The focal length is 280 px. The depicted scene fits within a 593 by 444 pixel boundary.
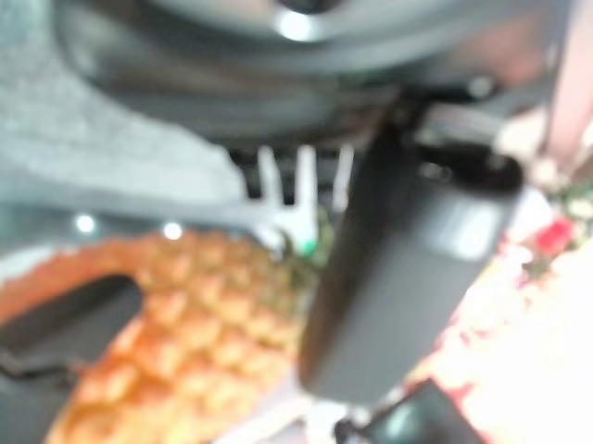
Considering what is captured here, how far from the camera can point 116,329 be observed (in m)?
0.085

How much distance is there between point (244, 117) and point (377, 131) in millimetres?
60

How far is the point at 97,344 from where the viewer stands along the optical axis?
0.078 m

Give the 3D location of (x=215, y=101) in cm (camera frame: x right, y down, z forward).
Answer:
(-3.4, -4.7, 10.0)

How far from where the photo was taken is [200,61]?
8.2cm

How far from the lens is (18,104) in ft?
1.217

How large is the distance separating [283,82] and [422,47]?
0.041 m

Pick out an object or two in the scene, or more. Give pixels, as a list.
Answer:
- fruit [175, 305]

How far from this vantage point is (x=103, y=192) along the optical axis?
540 mm

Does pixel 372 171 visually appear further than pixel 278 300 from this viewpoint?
No

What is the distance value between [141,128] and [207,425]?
540 mm

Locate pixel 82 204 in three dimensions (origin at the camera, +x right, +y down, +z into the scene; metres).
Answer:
(-0.427, -0.054, 0.526)

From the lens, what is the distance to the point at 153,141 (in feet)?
1.741

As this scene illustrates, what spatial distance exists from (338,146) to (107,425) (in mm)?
126

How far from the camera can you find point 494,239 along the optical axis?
3.42 inches

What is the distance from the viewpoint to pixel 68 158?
460mm

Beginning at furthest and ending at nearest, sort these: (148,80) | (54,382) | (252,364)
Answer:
(252,364) → (148,80) → (54,382)
